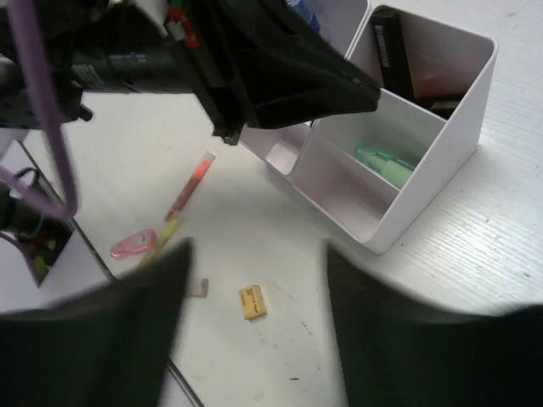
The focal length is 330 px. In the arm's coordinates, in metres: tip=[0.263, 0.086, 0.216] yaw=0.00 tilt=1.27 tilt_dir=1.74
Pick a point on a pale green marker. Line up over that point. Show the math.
Pale green marker: at (383, 164)
Going straight down, the gripper lands at: (364, 290)
Gap right in the image ≈ 0.033 m
Gap up in the image ≈ 0.121 m
Image right, in the arm's axes = (cos(yaw), sin(yaw)) = (cos(0.00), sin(0.00)) = (1.000, 0.000)
Image up, in the arm's axes = (-sin(yaw), cos(yaw)) = (0.000, 1.000)
Move = gap right × image right + gap up × image up = 0.033 × (1.000, 0.000) + 0.121 × (0.000, 1.000) = (0.033, 0.121) m
New position = tip + move = (0.263, 0.086) + (0.033, 0.121) = (0.296, 0.207) m
Distance to move = √(0.033² + 0.121²) = 0.125 m
Already lined up (within 0.02 m)? 0.125 ≥ 0.02, so no
